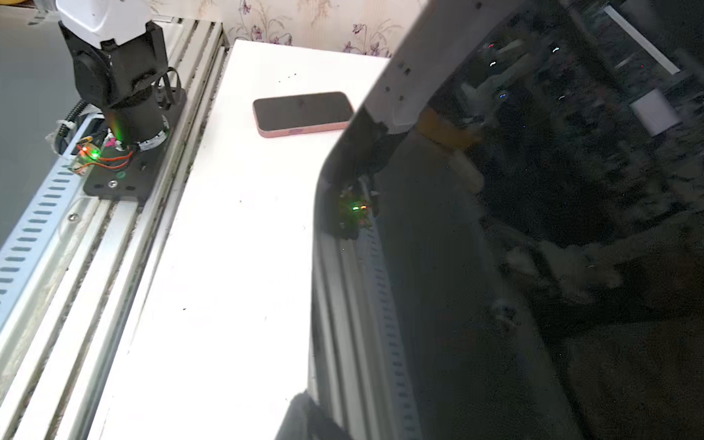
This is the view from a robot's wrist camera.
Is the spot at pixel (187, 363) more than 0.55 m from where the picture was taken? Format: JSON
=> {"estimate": false}
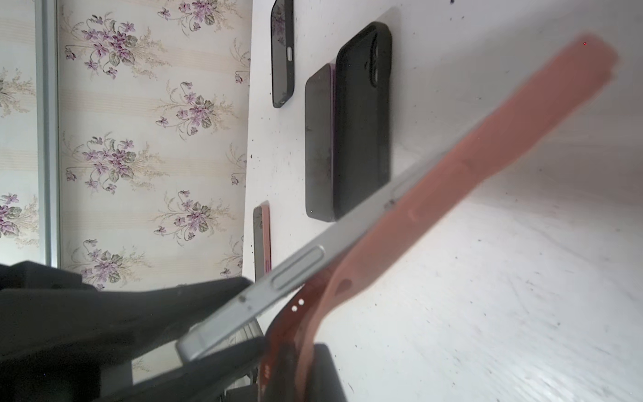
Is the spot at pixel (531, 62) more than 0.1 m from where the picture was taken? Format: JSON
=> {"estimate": true}
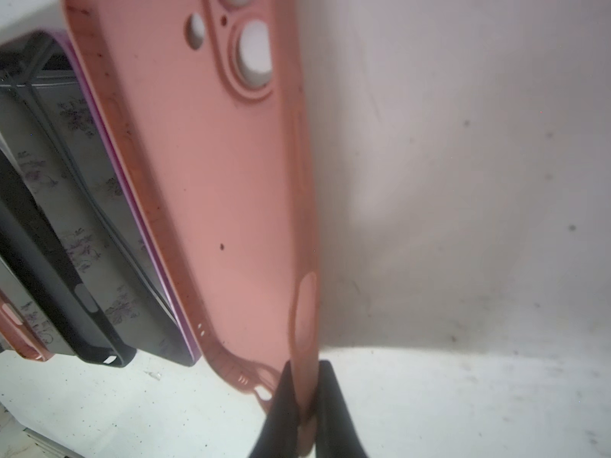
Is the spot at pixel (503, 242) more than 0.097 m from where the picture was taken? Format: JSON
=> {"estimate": false}
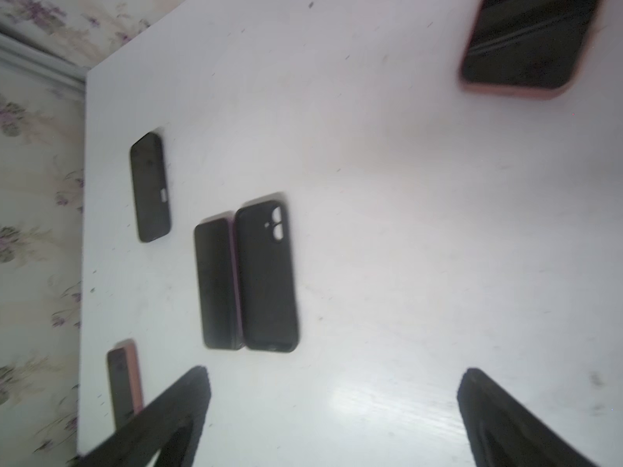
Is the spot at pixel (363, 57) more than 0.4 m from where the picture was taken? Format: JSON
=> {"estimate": false}
